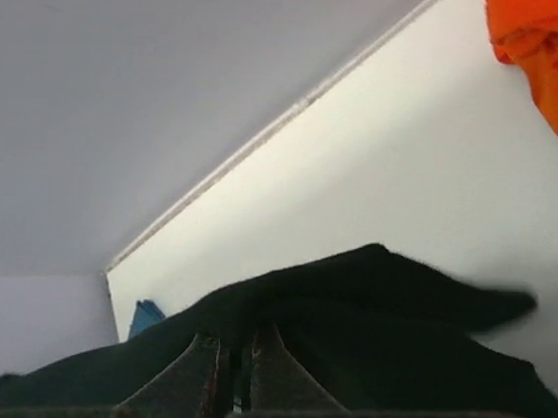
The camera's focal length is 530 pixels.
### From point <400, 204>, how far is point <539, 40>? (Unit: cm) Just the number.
24.2

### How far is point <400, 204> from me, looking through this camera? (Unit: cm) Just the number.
57.7

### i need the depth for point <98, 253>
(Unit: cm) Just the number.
99.0

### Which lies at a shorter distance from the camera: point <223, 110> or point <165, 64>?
point <165, 64>

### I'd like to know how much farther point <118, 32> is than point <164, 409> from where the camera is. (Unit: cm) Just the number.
41.8

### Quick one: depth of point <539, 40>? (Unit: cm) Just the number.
36.5

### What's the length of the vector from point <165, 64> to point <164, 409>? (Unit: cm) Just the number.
52.3

